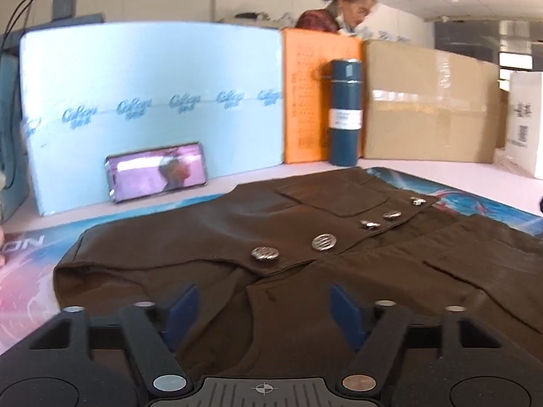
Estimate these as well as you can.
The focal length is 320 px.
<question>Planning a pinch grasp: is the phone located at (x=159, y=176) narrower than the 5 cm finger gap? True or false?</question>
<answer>false</answer>
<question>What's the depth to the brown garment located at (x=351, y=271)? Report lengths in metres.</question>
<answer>0.25 m</answer>
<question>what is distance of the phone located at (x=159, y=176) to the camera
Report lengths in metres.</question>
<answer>0.49 m</answer>
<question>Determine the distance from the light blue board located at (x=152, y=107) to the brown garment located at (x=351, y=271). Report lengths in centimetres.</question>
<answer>40 cm</answer>
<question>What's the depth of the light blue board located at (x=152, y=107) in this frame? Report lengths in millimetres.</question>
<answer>474 mm</answer>
